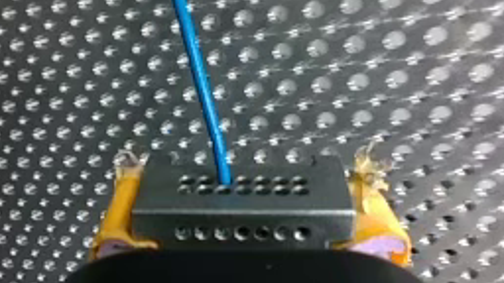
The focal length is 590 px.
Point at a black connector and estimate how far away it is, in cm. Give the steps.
Position in the image: (239, 217)
Edges: (134, 202), (351, 202)
Size in pixels = 351 - 134 = 217 px
Real size ≈ 4.1 cm
Distance from the camera = focal length * real size / size in pixels = 590 * 4.1 / 217 = 11.1 cm
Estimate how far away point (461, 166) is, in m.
0.31
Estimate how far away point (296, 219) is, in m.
0.11
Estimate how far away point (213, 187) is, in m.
0.12
